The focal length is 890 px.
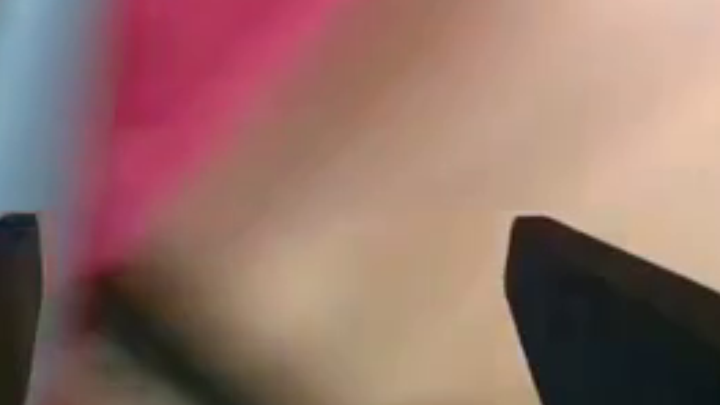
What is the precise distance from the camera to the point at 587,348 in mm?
97

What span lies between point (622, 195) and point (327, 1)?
9.0 cm

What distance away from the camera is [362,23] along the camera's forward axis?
8.98 inches

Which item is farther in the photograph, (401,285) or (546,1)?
(401,285)

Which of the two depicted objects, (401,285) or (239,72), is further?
(401,285)

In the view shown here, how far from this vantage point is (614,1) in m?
0.223

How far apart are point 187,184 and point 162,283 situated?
1.26 inches

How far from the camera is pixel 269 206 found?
248mm

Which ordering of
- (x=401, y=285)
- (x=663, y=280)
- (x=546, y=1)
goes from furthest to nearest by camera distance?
(x=401, y=285), (x=546, y=1), (x=663, y=280)

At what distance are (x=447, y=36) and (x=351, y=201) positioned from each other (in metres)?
0.051

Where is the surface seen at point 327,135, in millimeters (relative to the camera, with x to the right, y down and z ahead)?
(-9, -18, 240)

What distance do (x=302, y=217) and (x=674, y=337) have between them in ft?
0.562

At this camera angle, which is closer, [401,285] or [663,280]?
[663,280]

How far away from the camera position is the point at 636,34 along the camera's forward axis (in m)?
0.226

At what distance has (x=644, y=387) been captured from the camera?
0.088 metres

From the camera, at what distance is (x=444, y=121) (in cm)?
23.7

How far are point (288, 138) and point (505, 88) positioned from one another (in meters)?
0.057

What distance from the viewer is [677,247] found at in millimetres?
245

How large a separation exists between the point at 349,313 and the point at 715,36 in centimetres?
11.7

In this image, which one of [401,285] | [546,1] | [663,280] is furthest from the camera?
[401,285]

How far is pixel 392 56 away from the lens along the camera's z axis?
23.1cm

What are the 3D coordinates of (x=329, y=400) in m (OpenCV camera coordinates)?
(-0.010, 0.057, 0.270)

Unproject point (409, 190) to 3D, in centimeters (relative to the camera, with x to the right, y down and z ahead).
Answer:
(1.2, -0.4, 24.4)
